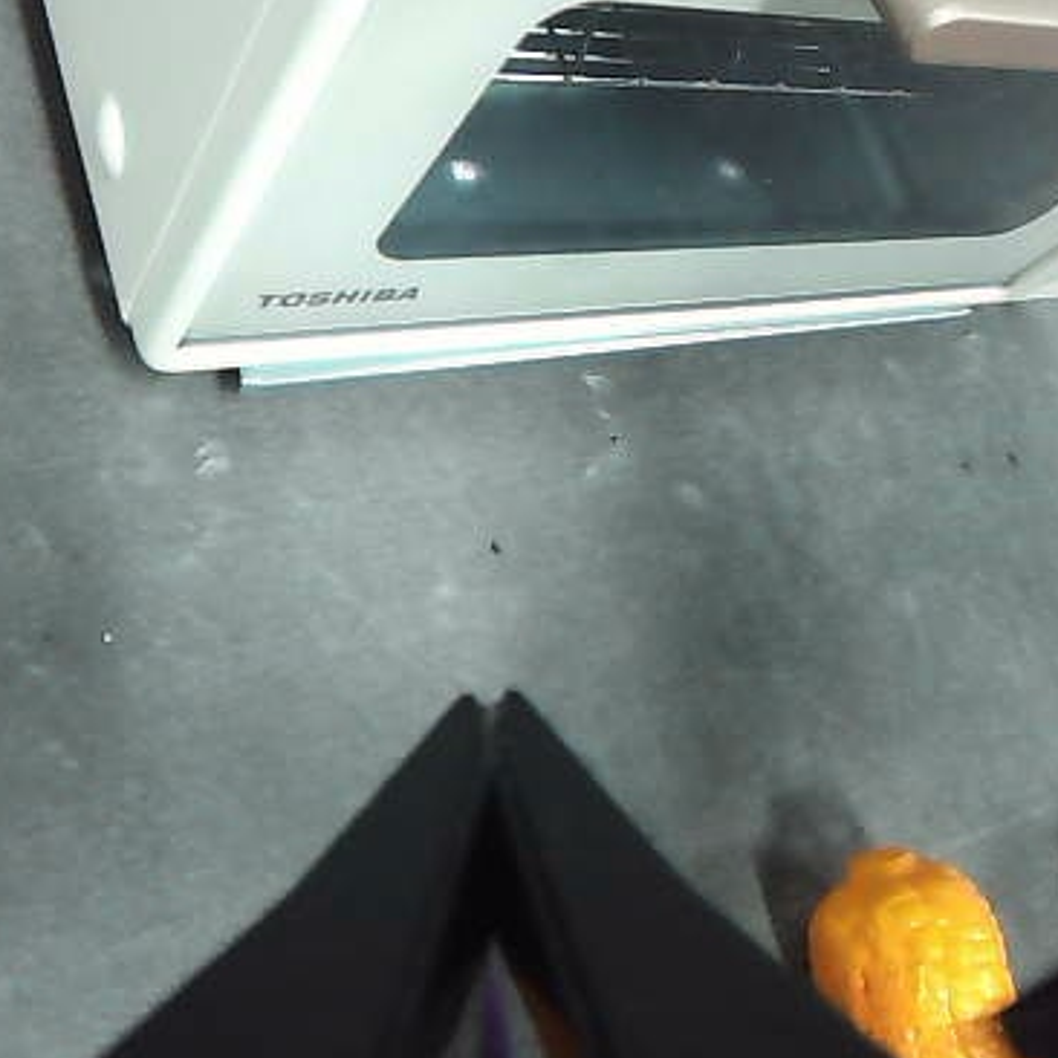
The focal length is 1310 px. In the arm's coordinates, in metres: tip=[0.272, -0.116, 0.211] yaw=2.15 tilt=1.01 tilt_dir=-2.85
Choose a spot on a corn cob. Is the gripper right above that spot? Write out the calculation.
Corn cob: at (906, 966)
Going straight down, the gripper lands at: (118, 1038)
Offset right in the picture ≈ 0.176 m
Offset up in the picture ≈ 0.020 m
Picture right, in the arm's axes = (cos(yaw), sin(yaw)) = (cos(2.15), sin(2.15)) = (-0.547, 0.837)
Picture up, in the arm's axes = (-sin(yaw), cos(yaw)) = (-0.837, -0.547)
Move = offset right × picture right + offset up × picture up = 0.176 × (-0.547, 0.837) + 0.020 × (-0.837, -0.547) = (-0.113, 0.136) m
Target = tip + move = (0.272, -0.116) + (-0.113, 0.136) = (0.159, 0.020) m
Distance to move = √((-0.113)² + 0.136²) = 0.177 m
Lined up (within 0.02 m)? 0.177 ≥ 0.02, so no
